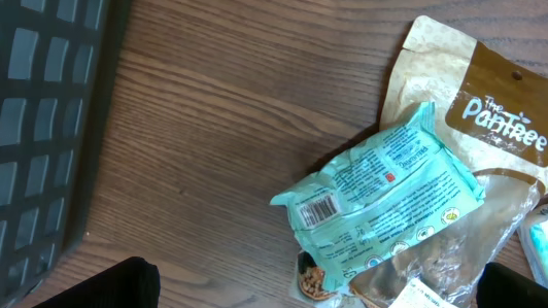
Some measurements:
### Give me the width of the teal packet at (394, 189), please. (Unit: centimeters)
around 7.3 centimeters

